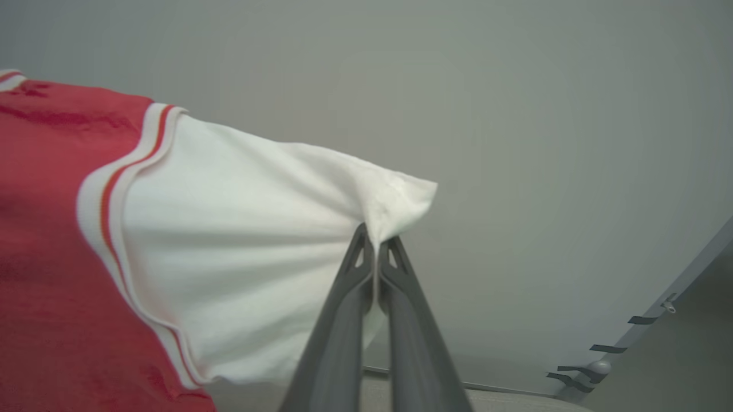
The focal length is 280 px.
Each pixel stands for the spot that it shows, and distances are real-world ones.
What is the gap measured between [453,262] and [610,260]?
0.23 m

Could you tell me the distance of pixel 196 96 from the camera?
13.44 inches

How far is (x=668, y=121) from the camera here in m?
0.31

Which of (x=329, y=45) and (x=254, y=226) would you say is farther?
(x=329, y=45)

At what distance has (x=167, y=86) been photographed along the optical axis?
1.113ft

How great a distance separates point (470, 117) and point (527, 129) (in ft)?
0.23

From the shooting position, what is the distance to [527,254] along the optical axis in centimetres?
41.8

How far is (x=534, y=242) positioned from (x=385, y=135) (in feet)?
0.88

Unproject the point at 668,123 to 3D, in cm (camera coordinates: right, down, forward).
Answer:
(35.5, -9.5, 31.1)

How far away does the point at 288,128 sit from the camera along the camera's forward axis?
0.35 m

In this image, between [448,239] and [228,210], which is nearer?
[228,210]

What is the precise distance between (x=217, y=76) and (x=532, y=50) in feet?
1.14

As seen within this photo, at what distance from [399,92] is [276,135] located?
0.16m

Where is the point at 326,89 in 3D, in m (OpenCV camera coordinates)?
(-0.044, -0.132, 0.320)

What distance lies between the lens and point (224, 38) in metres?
0.30

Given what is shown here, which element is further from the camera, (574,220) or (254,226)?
(574,220)

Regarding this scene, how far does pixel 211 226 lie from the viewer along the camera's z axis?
127mm

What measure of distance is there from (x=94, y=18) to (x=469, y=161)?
1.587 feet

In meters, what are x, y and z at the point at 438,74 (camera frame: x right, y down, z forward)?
(0.080, -0.141, 0.302)

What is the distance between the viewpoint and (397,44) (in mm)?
291

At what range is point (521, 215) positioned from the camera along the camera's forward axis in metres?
0.39

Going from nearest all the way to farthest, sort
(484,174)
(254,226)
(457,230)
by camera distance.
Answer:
(254,226), (484,174), (457,230)

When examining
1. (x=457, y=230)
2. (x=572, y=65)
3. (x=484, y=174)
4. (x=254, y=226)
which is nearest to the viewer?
(x=254, y=226)
